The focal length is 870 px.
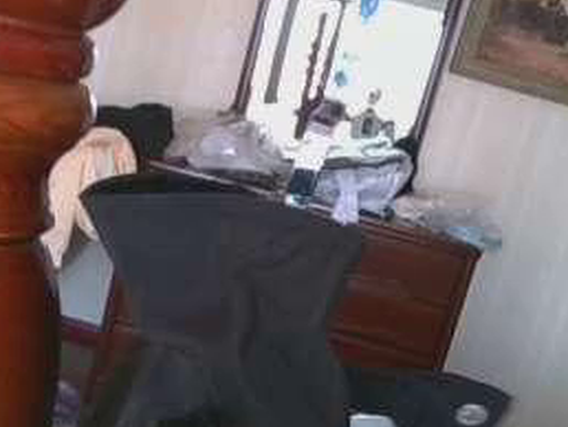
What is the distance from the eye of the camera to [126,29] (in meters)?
3.285

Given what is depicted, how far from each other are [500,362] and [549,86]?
1.079 metres

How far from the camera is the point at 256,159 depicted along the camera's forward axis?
295.4cm

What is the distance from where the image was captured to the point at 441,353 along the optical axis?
294.8 cm

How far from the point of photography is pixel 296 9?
322.0 centimetres

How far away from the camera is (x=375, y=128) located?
3.273 metres

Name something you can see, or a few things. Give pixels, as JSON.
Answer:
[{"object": "black fabric", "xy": [221, 318]}]

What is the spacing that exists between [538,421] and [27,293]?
11.527 ft

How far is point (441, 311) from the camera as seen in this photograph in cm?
293.8

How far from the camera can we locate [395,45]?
3.231 meters

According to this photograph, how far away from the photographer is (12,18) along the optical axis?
0.246 metres

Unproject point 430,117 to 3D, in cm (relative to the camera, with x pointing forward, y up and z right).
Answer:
(332.0, 35.8, 54.5)

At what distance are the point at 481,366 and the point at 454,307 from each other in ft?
2.013

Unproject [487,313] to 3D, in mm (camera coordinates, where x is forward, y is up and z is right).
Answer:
(3443, -394, 791)

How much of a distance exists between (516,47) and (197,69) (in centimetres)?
118.1
